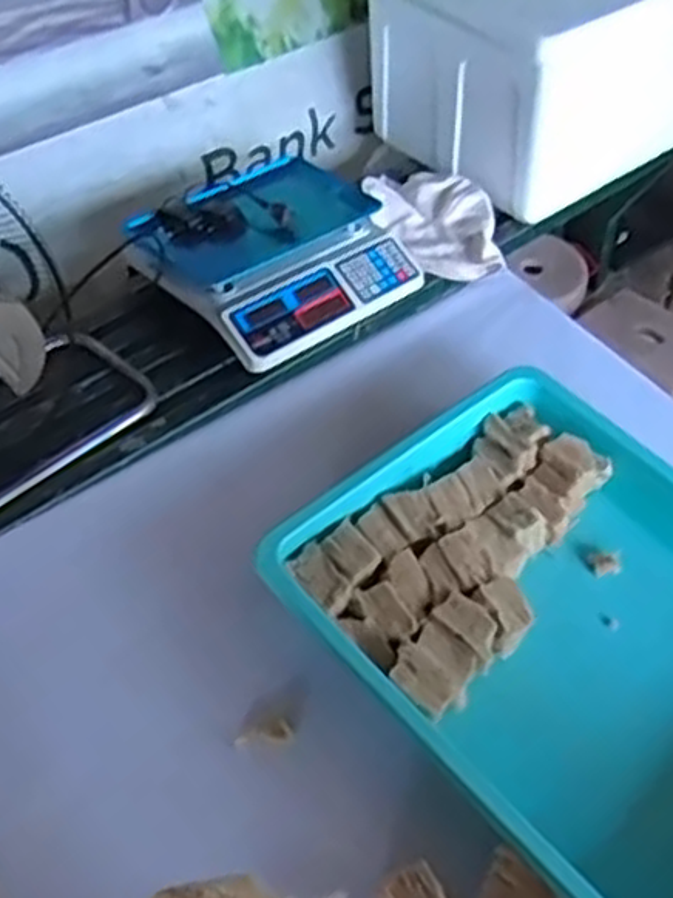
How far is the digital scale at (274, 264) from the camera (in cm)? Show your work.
Opposite edges: (184, 304), (379, 201)
Physical size ≈ 32.6 cm
Size in pixels = √((379 - 184)² + (304 - 201)²) = 221 px
Focal length ≈ 970 px
Distance from the camera = focal length · physical size / size in pixels = 970 · 32.6 / 221 = 143.1 cm
